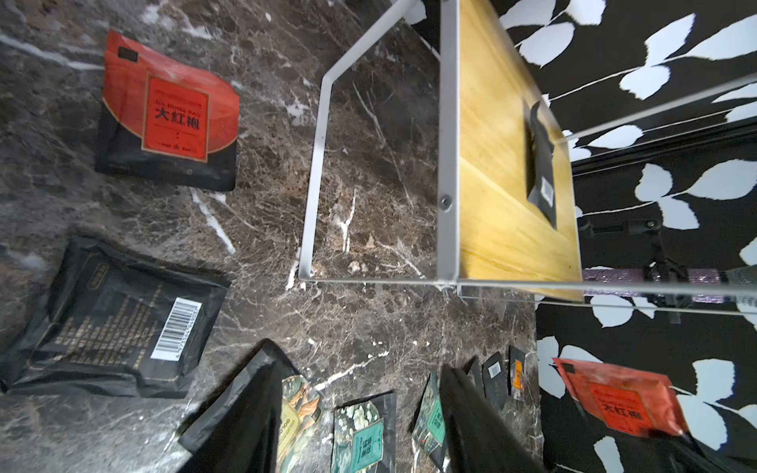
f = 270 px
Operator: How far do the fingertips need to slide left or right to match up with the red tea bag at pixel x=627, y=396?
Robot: 201 mm to the right
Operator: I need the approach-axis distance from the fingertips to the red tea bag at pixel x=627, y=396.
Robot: 68 mm
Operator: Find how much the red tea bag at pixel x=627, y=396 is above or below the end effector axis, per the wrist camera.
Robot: 116 mm down
